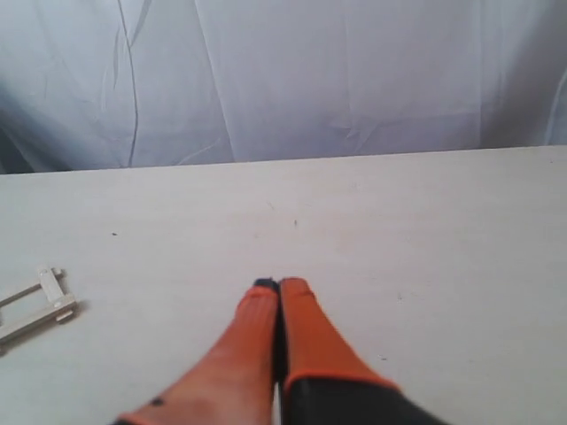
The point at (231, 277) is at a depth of 53 centimetres.
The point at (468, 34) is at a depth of 69 centimetres.
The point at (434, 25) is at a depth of 69 centimetres.
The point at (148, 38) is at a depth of 77 centimetres.
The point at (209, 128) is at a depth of 86 centimetres.
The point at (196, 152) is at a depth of 89 centimetres.
